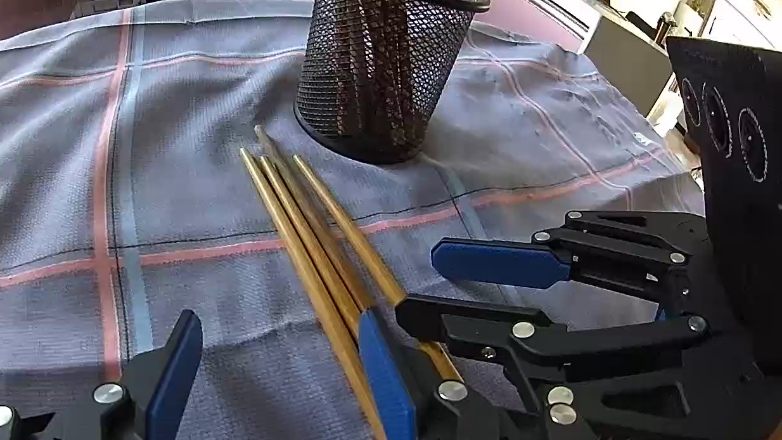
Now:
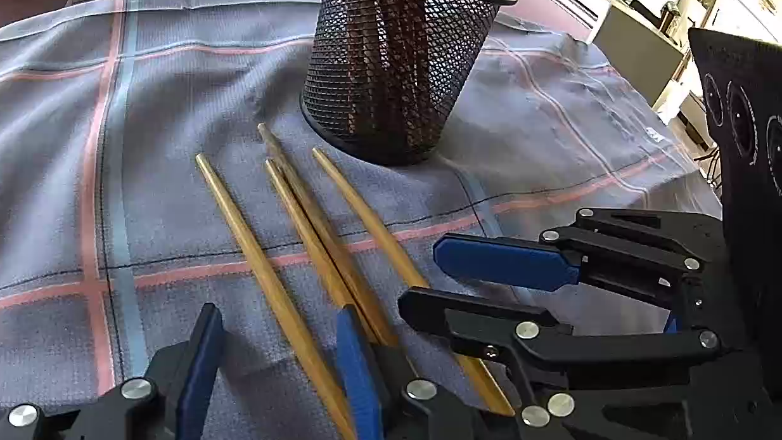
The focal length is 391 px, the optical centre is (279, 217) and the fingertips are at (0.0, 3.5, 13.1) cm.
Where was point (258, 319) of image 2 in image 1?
[253, 293]
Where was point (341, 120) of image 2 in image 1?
[331, 121]
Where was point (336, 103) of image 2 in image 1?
[326, 106]
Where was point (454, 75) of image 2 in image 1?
[434, 81]
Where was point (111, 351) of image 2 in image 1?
[117, 320]
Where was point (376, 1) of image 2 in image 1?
[362, 14]
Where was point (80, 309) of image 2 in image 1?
[90, 283]
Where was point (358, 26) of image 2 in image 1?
[345, 36]
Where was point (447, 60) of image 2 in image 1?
[428, 67]
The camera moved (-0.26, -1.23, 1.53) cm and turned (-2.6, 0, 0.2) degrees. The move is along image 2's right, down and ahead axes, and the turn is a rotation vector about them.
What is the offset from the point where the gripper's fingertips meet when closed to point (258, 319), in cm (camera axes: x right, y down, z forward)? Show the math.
Match in image 1: (253, 293)
Lens distortion: small
With the camera's turn undone = (253, 293) rotated by (2.6, 0, -0.2) degrees = (253, 275)
Disparity in y = 275 − 319 = -44 px
Pixels from centre = 275 − 217 = 58 px
Depth = (focal length × move down − pixels from centre × move ahead) / disparity = (391 × (-1.23) − 58 × 1.53) / (-44) = (-480.93 − 88.74) / (-44) = -569.67 / (-44) = 12.9 cm
Right of the camera = (x − centre x) × depth / focal length = (258 − 279) × 12.9 / 391 = -0.7 cm
Down from the camera = (y − centre y) × depth / focal length = (319 − 217) × 12.9 / 391 = 3.4 cm
Offset = (right, down, depth) − fingertips = (-0.7, 3.4, 12.9) − (0.0, 3.5, 13.1) = (-0.7, -0.1, -0.2) cm
Would the fingertips close on that exact spot? yes
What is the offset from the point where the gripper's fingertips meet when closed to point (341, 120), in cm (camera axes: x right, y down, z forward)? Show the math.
Match in image 1: (331, 121)
Lens distortion: small
With the camera's turn undone = (331, 121) rotated by (2.6, 0, -0.2) degrees = (331, 102)
Disparity in y = 102 − 120 = -18 px
Pixels from centre = 102 − 217 = -115 px
Depth = (focal length × move down − pixels from centre × move ahead) / disparity = (391 × (-1.23) − (-115) × 1.53) / (-18) = (-480.93 − (-175.95)) / (-18) = -304.98 / (-18) = 16.9 cm
Right of the camera ≈ 2.8 cm
Down from the camera ≈ -4.4 cm
Offset = (right, down, depth) − fingertips = (2.8, -4.4, 16.9) − (0.0, 3.5, 13.1) = (2.8, -7.9, 3.8) cm
Would the fingertips close on that exact spot? no
